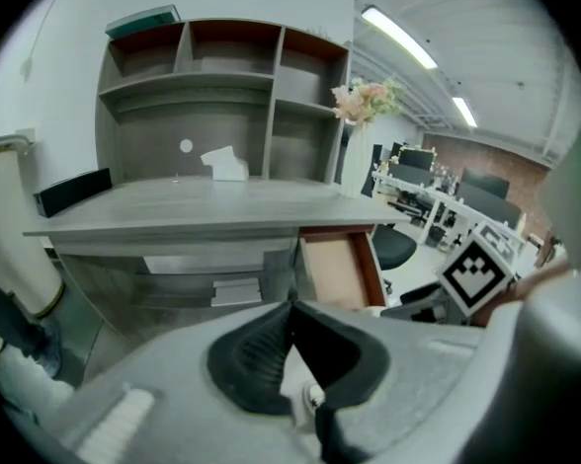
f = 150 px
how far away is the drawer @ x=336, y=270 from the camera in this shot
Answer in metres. roughly 0.357 m
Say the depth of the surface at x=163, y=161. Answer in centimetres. roughly 43.2 cm
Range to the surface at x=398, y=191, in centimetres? roughly 240.6 cm
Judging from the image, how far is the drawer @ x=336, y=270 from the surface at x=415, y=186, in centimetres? roughly 230.8 cm
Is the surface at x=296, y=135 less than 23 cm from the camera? nope
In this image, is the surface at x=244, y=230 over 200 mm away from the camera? yep
